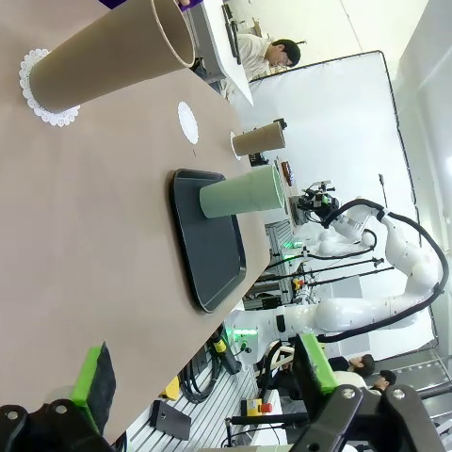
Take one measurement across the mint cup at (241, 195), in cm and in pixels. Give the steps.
Physical size ~ 6.8 cm
Opposite edges: (238, 176), (244, 211)
Apparent size = sqrt((244 - 238)**2 + (211 - 176)**2) = 36 px
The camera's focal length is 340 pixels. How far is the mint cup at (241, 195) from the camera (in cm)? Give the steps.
Depth = focal length * physical size / apparent size = 340 * 6.8 / 36 = 64.2 cm
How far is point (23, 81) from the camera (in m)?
0.284
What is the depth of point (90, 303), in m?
0.336
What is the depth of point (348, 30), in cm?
341.9
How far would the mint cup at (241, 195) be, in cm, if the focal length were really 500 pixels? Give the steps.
Depth = focal length * physical size / apparent size = 500 * 6.8 / 36 = 94.4 cm
